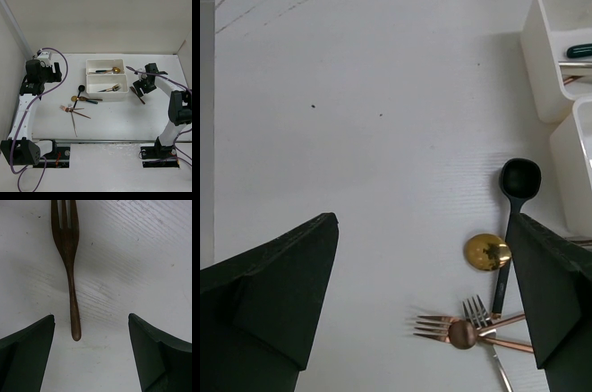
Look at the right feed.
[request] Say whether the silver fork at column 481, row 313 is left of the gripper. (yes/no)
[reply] no
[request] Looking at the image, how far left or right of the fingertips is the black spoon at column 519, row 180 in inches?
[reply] right: 4.0 inches
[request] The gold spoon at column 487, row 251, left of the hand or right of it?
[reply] right
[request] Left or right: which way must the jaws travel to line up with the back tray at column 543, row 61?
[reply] right
